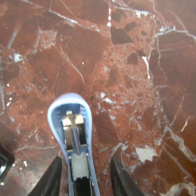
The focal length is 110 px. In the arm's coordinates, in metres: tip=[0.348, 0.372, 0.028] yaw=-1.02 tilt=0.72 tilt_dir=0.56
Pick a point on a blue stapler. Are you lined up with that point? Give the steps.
Blue stapler: pixel (73, 129)
Spot straight below the gripper: (83, 161)
Error right in the image ~ -0.008 m
Error up in the image ~ 0.026 m
Image right, in the arm's axes = (cos(yaw), sin(yaw)) = (cos(-1.02), sin(-1.02)) = (0.523, -0.852)
Image up, in the arm's axes = (-sin(yaw), cos(yaw)) = (0.852, 0.523)
Move = error right * image right + error up * image up = -0.008 * (0.523, -0.852) + 0.026 * (0.852, 0.523) = (0.018, 0.020) m
Goal = tip + move = (0.348, 0.372) + (0.018, 0.020) = (0.366, 0.392) m
Length of the move = sqrt(0.018**2 + 0.020**2) = 0.027 m
Lined up (within 0.02 m)? 0.027 >= 0.02, so no
